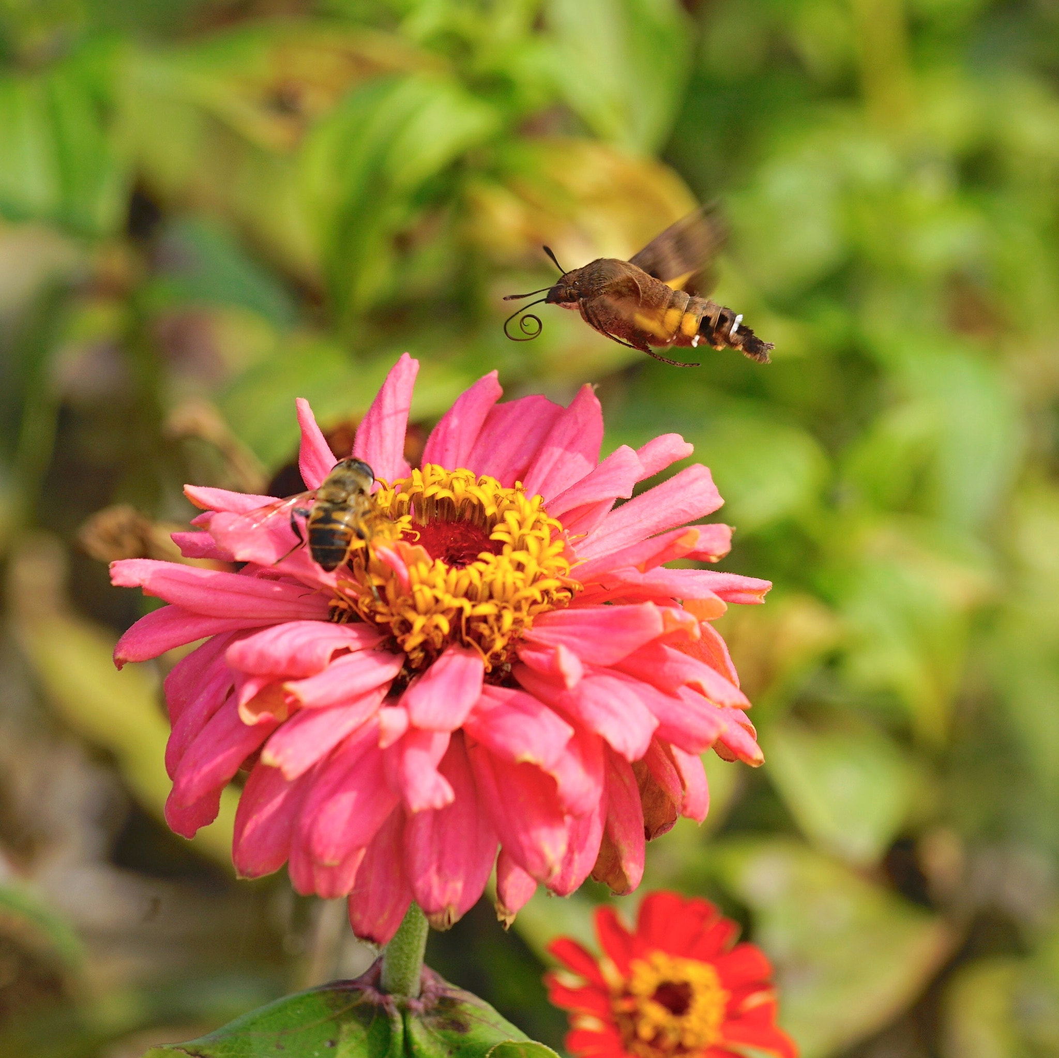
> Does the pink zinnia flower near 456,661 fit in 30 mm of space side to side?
no
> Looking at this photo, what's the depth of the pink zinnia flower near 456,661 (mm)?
183 mm
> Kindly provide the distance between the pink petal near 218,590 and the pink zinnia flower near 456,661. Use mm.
26 mm
